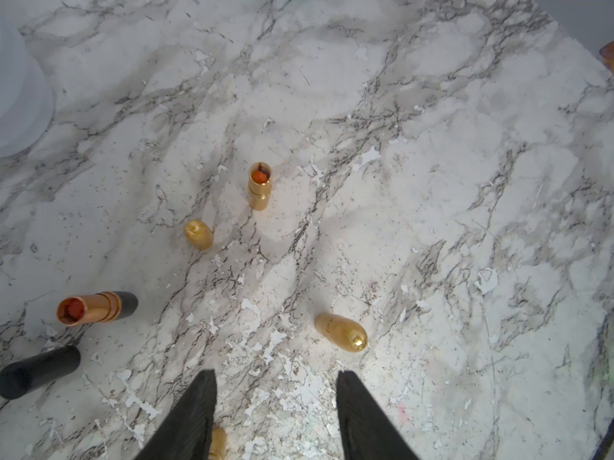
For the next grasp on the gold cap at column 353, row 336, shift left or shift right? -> right
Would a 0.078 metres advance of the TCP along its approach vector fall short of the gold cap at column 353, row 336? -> no
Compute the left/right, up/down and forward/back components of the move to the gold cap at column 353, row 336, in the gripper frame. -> right by 0.048 metres, down by 0.033 metres, forward by 0.050 metres
